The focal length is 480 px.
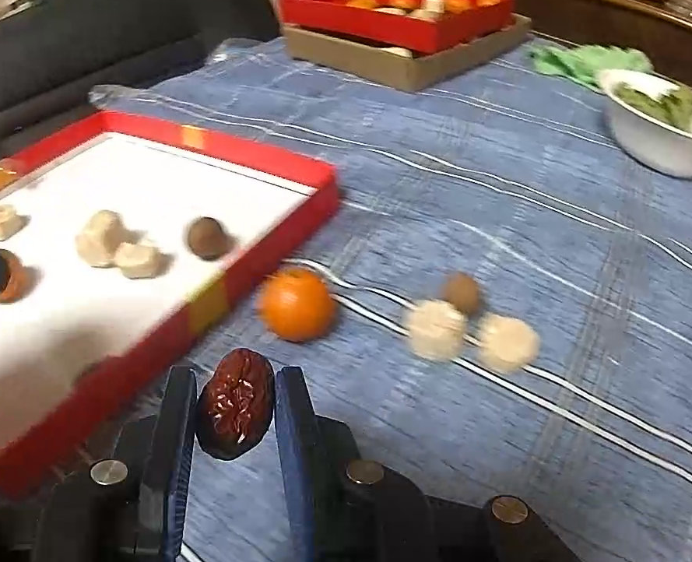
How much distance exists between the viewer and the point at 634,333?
0.748 feet

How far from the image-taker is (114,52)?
1.06 meters

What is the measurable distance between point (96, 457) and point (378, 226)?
0.670ft

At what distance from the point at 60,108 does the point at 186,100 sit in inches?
32.05

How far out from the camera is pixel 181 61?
118.0 centimetres

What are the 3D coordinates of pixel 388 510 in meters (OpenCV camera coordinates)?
(0.008, 0.036, 0.070)

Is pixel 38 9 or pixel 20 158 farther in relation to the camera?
pixel 38 9

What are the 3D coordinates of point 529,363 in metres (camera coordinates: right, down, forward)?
(0.090, 0.039, 0.218)

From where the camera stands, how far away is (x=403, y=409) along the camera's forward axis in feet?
0.66

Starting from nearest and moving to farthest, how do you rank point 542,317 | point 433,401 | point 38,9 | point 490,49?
point 433,401 < point 542,317 < point 490,49 < point 38,9

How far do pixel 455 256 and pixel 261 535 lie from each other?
182 millimetres

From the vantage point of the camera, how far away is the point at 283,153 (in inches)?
12.54

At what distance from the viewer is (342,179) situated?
34.0 cm

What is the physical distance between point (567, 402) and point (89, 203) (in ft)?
1.11

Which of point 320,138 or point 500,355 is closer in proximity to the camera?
point 500,355

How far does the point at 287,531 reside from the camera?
160mm

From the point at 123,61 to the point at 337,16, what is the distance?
0.87 m

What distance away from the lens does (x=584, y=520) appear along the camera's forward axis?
15.8cm

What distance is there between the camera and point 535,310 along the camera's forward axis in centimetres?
24.3

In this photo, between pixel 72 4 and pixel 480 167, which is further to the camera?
pixel 72 4

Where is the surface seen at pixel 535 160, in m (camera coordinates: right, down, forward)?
(0.157, -0.093, 0.357)

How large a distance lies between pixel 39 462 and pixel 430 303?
0.625ft

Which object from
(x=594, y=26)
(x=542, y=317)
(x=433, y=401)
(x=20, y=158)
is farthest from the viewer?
(x=594, y=26)
